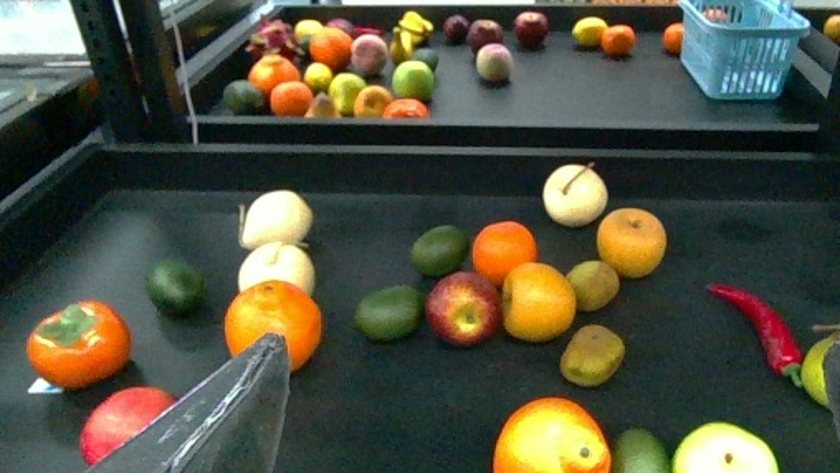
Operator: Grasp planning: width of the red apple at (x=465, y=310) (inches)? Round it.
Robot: 3in
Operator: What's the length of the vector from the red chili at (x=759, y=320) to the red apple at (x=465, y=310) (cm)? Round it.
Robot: 33cm
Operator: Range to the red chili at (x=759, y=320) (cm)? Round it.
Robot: 73cm
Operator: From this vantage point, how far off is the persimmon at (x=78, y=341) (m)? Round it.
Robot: 0.64m
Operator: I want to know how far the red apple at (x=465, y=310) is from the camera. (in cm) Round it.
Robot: 69cm
